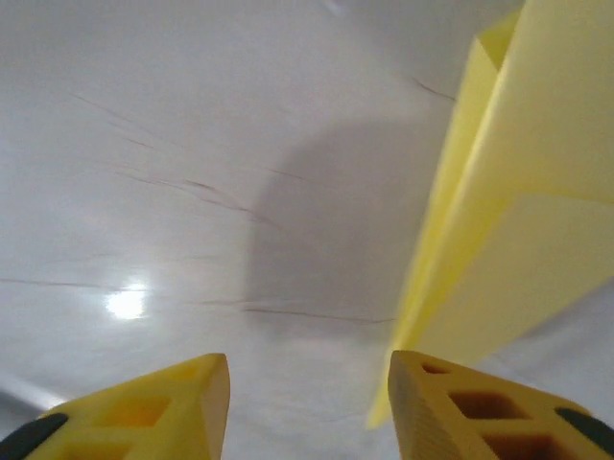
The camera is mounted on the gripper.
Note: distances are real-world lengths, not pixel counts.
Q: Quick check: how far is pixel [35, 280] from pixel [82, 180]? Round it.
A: Roughly 4cm
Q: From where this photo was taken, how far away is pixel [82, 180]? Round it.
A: Roughly 12cm
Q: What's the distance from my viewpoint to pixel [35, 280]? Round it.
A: Roughly 13cm
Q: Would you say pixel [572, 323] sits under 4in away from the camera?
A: No
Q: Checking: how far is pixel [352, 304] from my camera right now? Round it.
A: Roughly 13cm
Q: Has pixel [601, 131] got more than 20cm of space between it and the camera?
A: No
